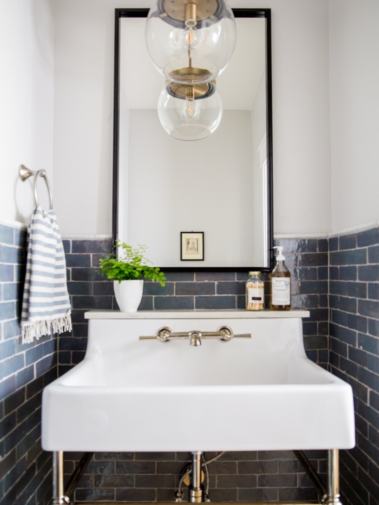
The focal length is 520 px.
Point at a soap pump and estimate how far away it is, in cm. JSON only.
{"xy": [280, 284], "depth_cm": 172.7}
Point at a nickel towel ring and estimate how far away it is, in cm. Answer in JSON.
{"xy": [36, 174], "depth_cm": 159.3}
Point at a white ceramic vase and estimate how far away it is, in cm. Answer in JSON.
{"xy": [128, 294], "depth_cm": 168.2}
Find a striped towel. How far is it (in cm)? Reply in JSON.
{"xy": [44, 280], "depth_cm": 155.0}
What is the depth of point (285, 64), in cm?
185.3
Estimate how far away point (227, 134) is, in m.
1.805
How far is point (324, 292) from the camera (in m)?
1.824
